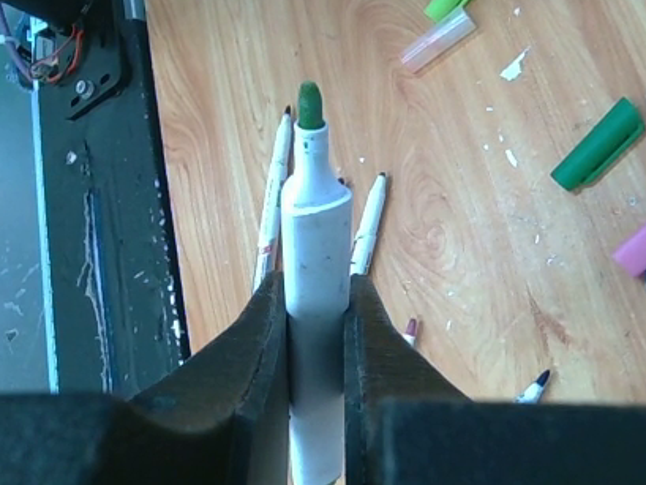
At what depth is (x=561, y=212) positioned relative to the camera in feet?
0.829

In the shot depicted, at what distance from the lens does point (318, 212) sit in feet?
0.344

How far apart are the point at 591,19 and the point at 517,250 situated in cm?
10.5

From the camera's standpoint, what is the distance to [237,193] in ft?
1.188

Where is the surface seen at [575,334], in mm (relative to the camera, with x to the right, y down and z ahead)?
(101, 37, 243)

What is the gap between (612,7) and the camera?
0.823 ft

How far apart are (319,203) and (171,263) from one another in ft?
0.983

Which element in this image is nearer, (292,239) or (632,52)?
(292,239)

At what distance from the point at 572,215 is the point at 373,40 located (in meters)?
0.142

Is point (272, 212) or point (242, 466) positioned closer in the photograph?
point (242, 466)

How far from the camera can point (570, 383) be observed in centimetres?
24.2

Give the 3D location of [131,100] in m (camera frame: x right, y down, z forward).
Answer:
(-0.134, -0.100, 0.432)

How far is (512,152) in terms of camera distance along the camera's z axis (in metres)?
0.268

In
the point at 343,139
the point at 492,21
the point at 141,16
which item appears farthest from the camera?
the point at 141,16

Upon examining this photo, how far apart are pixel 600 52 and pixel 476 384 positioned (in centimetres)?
15.1

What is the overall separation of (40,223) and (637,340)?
41.5 cm

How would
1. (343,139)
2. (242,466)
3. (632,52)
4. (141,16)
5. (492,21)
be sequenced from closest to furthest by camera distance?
1. (242,466)
2. (632,52)
3. (492,21)
4. (343,139)
5. (141,16)

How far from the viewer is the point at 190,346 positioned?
0.367m

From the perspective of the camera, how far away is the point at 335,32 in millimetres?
337

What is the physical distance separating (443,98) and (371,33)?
6.0cm

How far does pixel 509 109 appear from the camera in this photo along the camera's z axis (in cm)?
27.2

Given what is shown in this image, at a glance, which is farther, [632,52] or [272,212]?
[272,212]

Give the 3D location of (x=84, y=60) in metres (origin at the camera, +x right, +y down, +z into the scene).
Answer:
(-0.179, -0.136, 0.460)
